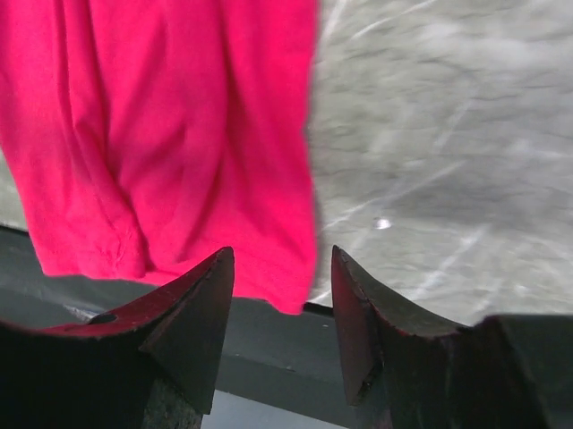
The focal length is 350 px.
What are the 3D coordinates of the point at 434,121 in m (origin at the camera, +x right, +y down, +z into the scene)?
(0.071, -0.046, 0.176)

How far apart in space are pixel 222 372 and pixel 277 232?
157 millimetres

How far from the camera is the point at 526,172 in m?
0.176

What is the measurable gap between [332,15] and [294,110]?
4.8cm

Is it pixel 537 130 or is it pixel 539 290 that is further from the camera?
pixel 539 290

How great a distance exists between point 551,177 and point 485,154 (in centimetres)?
3.4

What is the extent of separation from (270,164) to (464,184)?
10.6 centimetres

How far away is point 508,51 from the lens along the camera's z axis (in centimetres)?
15.6

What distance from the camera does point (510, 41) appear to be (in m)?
0.154

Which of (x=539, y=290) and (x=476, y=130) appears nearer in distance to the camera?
(x=476, y=130)

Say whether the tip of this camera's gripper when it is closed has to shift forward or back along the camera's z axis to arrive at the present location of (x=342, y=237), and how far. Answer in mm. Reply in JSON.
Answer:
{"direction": "forward", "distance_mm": 70}

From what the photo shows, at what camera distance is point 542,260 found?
195 mm

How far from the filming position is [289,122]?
0.624ft

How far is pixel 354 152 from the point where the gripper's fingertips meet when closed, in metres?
0.078

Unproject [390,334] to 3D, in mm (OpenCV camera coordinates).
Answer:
(17, 21, 61)

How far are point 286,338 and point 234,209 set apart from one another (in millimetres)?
114

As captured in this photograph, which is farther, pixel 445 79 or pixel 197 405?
pixel 445 79

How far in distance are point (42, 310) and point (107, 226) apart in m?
0.146

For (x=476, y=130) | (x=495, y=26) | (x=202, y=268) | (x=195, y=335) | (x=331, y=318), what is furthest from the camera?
(x=331, y=318)

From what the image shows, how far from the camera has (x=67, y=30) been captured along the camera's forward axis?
19.3 cm

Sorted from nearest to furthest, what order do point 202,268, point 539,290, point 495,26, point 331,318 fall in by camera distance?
point 202,268
point 495,26
point 539,290
point 331,318

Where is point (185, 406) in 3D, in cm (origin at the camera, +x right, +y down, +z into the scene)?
(-2.6, 4.7, 8.5)

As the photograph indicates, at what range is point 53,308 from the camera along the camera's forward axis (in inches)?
12.48

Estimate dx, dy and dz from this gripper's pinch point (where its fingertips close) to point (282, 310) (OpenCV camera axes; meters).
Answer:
(-0.003, 0.052, 0.103)

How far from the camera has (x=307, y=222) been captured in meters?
0.214

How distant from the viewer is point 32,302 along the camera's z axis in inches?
12.62

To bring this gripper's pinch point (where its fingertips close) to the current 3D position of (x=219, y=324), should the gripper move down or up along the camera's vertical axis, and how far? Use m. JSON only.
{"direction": "down", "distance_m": 0.021}
